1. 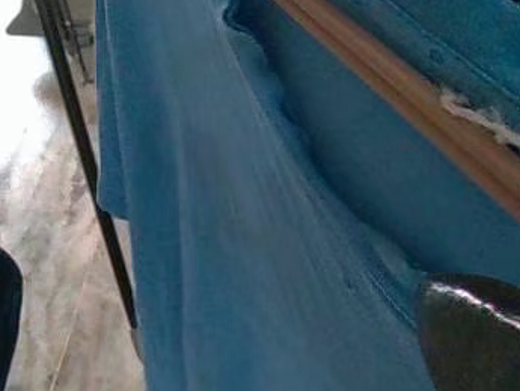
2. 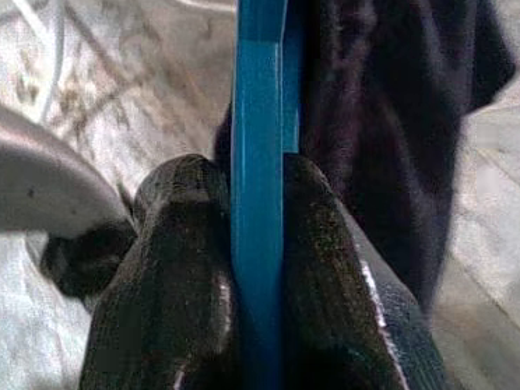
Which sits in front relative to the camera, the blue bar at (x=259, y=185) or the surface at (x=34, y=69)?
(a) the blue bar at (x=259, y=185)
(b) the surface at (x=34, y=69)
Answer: a
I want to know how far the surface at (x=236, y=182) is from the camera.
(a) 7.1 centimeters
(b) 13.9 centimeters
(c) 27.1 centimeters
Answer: a
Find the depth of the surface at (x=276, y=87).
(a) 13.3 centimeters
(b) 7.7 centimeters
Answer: b
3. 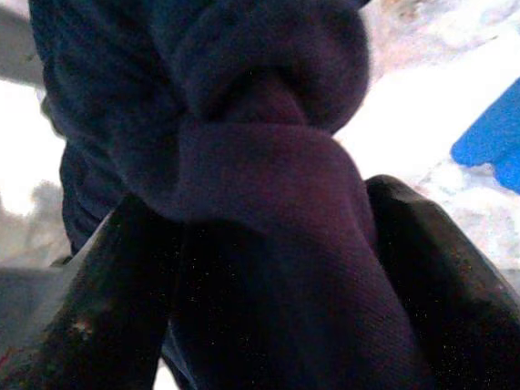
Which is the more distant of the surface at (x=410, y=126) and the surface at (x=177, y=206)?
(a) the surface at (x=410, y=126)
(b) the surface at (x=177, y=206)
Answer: a
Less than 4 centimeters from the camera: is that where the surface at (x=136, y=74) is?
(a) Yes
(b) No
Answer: b
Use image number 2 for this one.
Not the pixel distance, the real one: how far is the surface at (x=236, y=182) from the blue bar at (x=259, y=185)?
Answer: 0.3 centimeters
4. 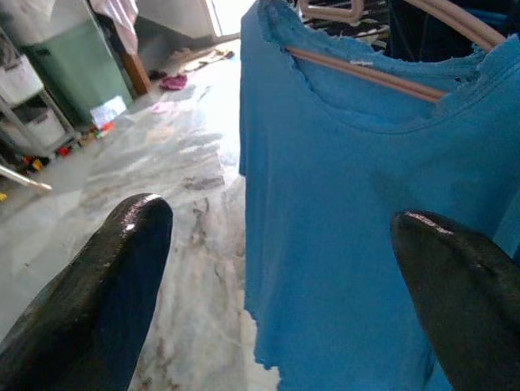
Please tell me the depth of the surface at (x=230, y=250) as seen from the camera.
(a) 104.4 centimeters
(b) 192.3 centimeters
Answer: a
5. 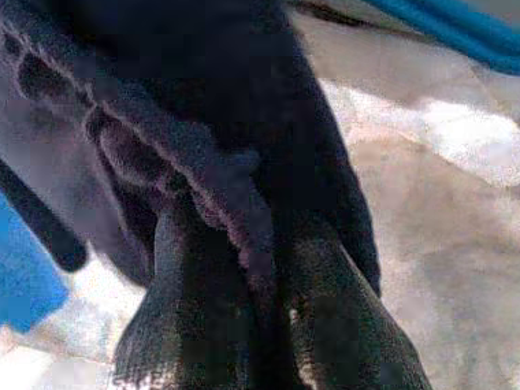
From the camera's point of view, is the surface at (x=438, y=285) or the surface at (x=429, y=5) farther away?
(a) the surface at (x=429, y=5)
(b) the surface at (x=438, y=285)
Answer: b
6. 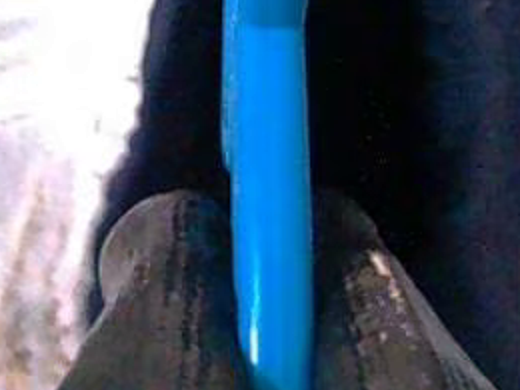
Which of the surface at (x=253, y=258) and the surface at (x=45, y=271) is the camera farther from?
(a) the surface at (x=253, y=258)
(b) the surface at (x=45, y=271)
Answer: b
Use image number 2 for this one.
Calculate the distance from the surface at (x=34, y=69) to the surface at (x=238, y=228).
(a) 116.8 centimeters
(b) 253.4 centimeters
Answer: a
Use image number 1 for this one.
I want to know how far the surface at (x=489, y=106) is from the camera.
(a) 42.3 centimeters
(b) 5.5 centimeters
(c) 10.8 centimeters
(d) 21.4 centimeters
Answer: c
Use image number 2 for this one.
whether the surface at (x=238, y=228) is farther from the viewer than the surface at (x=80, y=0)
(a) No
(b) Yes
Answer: a
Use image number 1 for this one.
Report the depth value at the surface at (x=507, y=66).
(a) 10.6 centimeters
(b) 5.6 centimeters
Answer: a
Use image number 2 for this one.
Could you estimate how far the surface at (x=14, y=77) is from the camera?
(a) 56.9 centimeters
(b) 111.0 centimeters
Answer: b
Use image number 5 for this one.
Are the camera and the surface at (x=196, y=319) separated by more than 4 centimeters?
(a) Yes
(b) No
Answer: a
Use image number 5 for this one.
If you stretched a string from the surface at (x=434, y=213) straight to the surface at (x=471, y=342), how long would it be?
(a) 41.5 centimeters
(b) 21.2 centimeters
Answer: b
